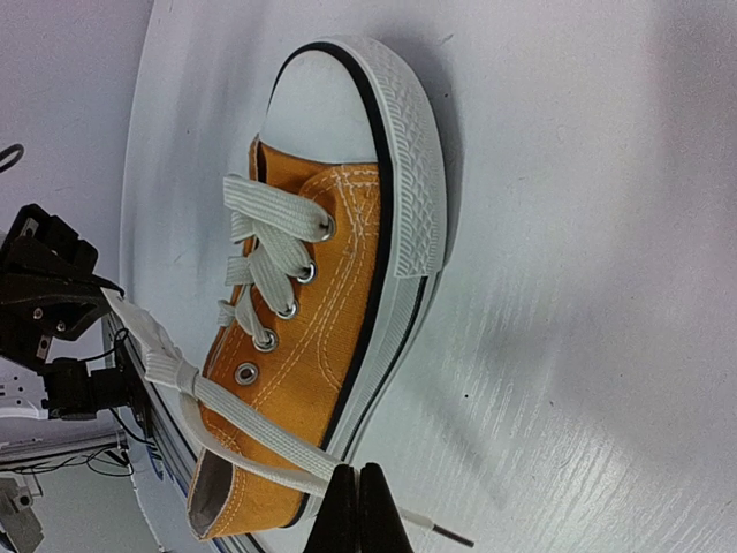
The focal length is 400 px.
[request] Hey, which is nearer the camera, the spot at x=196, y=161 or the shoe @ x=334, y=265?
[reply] the shoe @ x=334, y=265
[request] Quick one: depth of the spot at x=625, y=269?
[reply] 9.6 centimeters
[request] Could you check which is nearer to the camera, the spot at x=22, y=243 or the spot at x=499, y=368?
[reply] the spot at x=499, y=368
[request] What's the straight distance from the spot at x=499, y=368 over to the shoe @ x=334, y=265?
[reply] 6.6 centimeters
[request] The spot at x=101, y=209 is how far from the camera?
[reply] 58.4 centimeters
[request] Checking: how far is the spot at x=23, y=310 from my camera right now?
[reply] 17.6 centimeters
